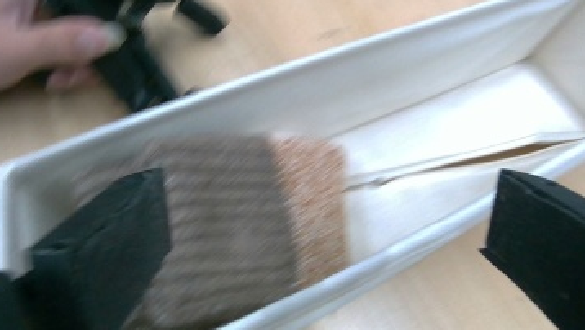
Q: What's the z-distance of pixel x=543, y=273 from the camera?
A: 7.2cm.
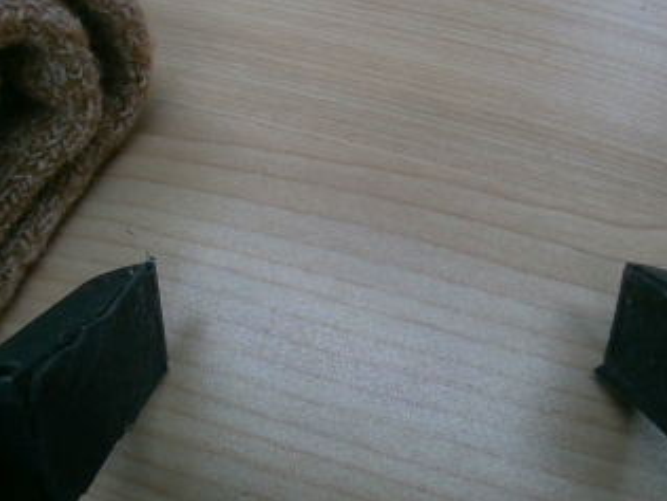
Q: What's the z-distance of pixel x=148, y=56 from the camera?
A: 11.2cm.
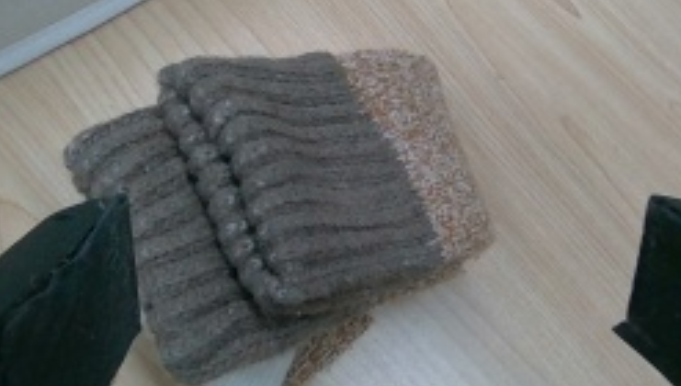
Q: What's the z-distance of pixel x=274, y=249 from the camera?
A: 15.5cm.
